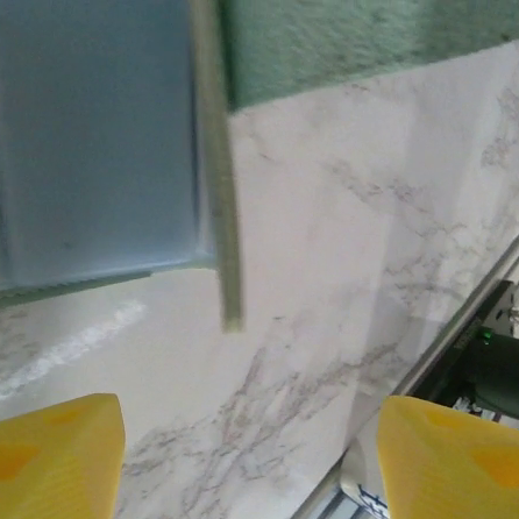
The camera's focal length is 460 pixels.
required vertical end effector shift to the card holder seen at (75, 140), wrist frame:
46 mm up
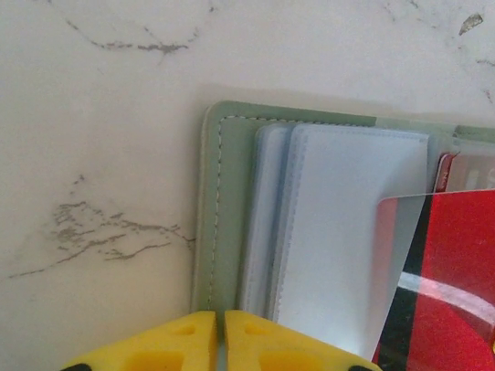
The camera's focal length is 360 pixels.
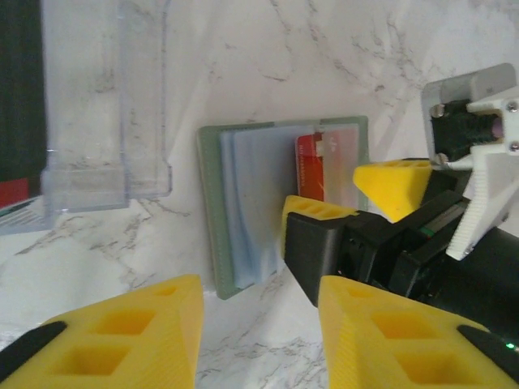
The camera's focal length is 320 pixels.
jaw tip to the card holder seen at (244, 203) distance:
110 mm
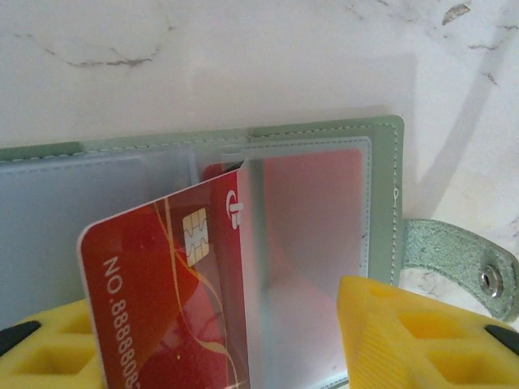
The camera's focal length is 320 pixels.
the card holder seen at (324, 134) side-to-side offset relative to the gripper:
20 mm right
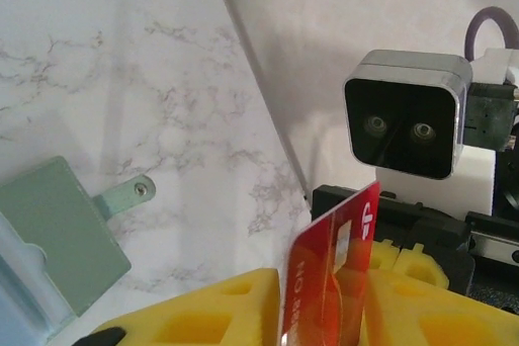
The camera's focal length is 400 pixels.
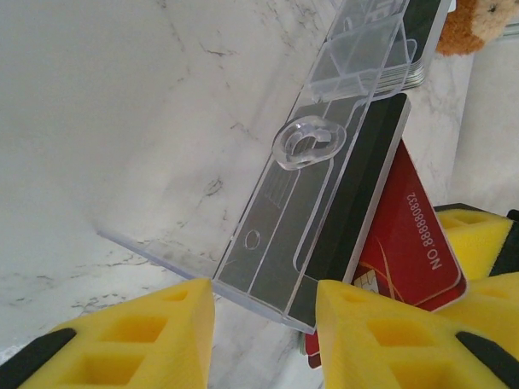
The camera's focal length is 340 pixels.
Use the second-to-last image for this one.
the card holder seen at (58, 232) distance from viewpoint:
274 mm
